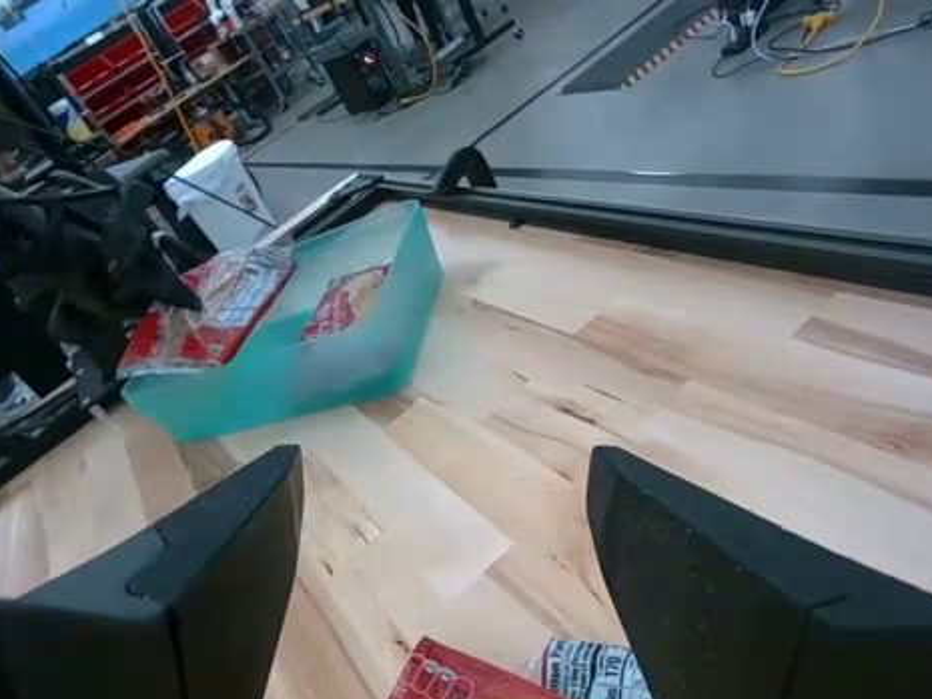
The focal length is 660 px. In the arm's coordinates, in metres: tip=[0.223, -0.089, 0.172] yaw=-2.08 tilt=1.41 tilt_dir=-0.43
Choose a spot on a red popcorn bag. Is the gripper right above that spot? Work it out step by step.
Red popcorn bag: at (453, 689)
Spot straight below the gripper: below the picture
Offset right in the picture ≈ -0.064 m
Offset up in the picture ≈ 0.065 m
Picture right, in the arm's axes = (cos(yaw), sin(yaw)) = (cos(-2.08), sin(-2.08)) = (-0.487, -0.873)
Picture up, in the arm's axes = (-sin(yaw), cos(yaw)) = (0.873, -0.487)
Move = offset right × picture right + offset up × picture up = -0.064 × (-0.487, -0.873) + 0.065 × (0.873, -0.487) = (0.088, 0.024) m
New position = tip + move = (0.223, -0.089) + (0.088, 0.024) = (0.311, -0.065) m
Distance to move = √(0.088² + 0.024²) = 0.091 m
Lined up (within 0.02 m)? 0.091 ≥ 0.02, so no
